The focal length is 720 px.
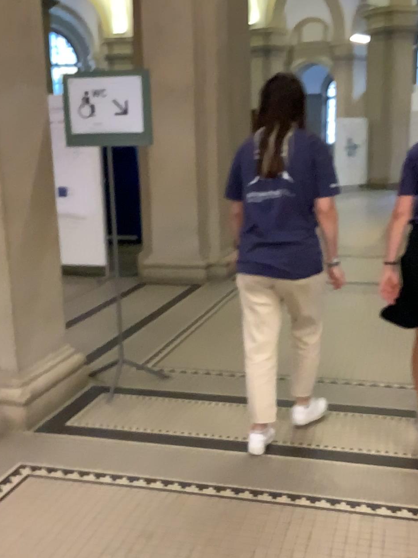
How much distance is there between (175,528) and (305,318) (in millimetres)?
1168

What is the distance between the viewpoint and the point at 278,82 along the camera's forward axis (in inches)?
128

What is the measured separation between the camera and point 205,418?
3.76 metres

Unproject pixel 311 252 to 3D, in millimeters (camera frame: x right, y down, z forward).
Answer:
(451, -116, 3136)

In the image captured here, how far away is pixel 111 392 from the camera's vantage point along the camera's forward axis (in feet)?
13.7

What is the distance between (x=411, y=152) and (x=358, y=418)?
1422 mm

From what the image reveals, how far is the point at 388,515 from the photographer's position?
9.02 ft

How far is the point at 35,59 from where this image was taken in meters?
3.88

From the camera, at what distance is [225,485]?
3038 mm

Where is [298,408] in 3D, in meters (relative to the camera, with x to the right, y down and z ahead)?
(0.45, 0.65, 3.58)

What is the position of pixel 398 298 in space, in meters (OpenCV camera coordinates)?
(0.86, 0.09, 3.22)

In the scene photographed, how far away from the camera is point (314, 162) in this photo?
312cm

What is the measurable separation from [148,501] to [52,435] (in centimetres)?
88

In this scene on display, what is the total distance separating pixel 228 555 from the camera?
8.24 feet

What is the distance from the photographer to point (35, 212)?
395 cm
